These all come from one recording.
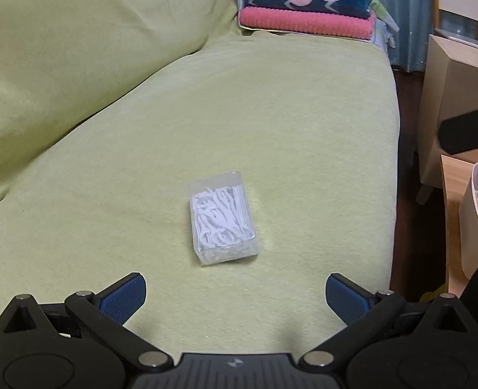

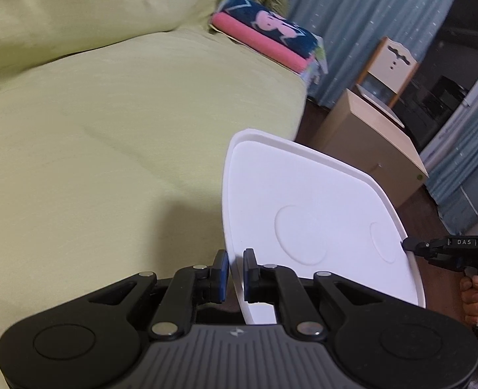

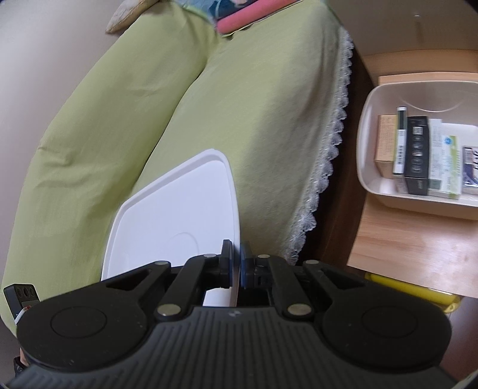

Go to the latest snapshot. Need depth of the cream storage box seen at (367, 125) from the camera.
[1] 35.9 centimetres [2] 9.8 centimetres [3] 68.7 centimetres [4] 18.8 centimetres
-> [1] 35.9 centimetres
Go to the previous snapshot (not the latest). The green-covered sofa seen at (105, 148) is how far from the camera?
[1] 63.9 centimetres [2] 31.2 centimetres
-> [2] 31.2 centimetres
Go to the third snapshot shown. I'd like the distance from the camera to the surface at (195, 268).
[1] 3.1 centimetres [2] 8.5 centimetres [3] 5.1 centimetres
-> [2] 8.5 centimetres
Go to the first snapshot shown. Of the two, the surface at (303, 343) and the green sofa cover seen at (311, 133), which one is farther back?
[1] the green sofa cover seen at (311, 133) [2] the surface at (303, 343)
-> [1] the green sofa cover seen at (311, 133)
